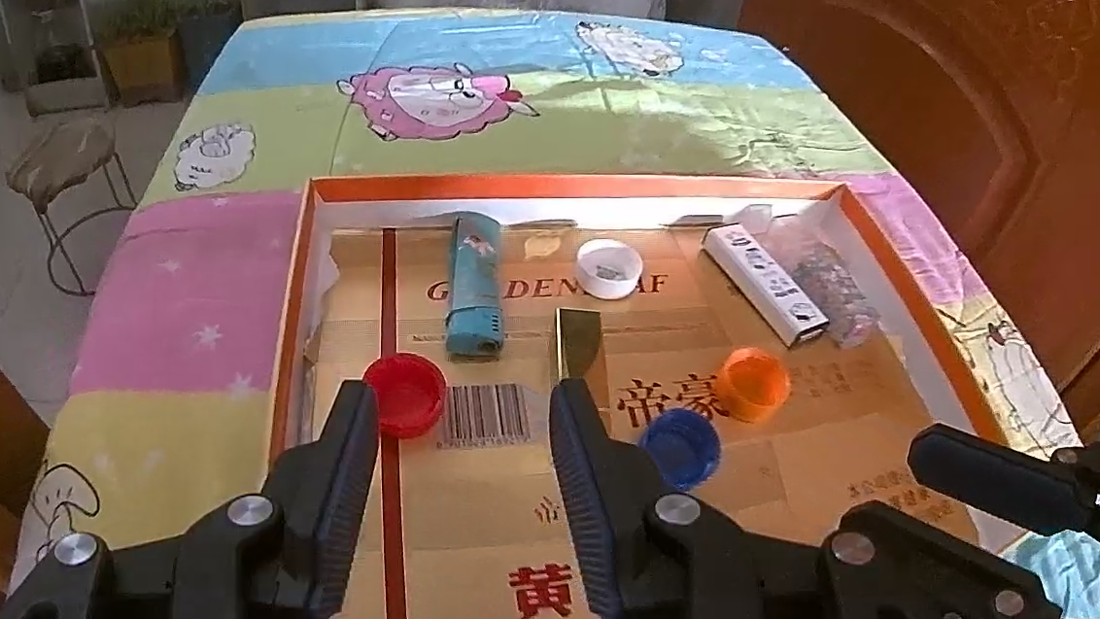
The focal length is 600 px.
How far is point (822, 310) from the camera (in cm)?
25.7
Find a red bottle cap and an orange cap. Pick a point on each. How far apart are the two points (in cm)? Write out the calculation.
Red bottle cap: at (412, 389), depth ≈ 21.2 cm
Orange cap: at (752, 385), depth ≈ 22.0 cm
Difference across the image ≈ 13.6 cm
Depth difference = 22.0 - 21.2 = 0.8 cm
Total distance = sqrt(difference across the image^2 + depth difference^2) = sqrt(13.6^2 + 0.8^2) = 13.6 cm
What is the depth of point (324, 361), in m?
0.227
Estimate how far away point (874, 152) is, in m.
0.407
